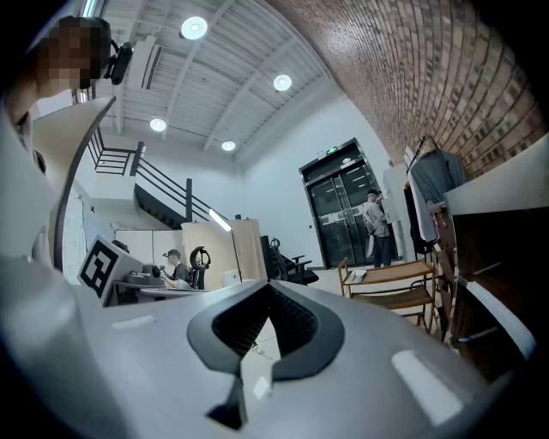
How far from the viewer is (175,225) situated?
3.36 m

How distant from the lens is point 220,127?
4.43 metres

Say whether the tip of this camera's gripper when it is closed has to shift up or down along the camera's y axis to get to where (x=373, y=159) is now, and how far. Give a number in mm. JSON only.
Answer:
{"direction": "up", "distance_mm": 1531}

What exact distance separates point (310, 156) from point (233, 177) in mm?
3485

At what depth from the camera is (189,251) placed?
7.805 ft

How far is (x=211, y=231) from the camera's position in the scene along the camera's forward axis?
2.76 metres

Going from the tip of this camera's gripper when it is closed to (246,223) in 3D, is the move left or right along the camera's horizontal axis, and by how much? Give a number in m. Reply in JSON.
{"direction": "left", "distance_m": 0.652}

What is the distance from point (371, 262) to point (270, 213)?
3620 millimetres

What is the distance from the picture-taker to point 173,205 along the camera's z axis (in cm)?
334.9

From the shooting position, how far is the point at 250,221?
3418 millimetres

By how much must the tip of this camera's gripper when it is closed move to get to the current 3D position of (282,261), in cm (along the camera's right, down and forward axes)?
(17.1, 62.8, 181.0)

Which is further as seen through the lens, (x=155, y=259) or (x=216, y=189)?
(x=216, y=189)

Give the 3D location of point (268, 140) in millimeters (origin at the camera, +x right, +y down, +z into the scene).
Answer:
(-160, -3266, 5007)

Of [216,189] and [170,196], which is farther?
[216,189]

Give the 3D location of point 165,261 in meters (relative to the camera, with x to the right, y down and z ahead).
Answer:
(-2.397, 1.003, 2.350)

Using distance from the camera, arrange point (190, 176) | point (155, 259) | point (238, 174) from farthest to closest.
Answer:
point (238, 174), point (190, 176), point (155, 259)

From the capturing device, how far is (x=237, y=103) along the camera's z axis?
3442 mm

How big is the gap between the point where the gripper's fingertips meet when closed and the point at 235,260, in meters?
3.05

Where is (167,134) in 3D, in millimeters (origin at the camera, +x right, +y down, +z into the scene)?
(-4208, -3370, 3860)

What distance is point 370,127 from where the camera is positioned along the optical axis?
101.23 inches

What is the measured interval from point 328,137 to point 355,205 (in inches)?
85.95

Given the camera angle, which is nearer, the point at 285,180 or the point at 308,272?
the point at 308,272

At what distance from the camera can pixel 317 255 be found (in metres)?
3.70

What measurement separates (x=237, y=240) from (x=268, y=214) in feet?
6.96

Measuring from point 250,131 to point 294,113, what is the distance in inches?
80.70

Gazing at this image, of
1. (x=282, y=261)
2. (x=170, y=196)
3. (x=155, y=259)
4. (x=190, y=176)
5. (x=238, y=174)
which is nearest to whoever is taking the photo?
(x=282, y=261)

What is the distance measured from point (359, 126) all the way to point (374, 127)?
580mm
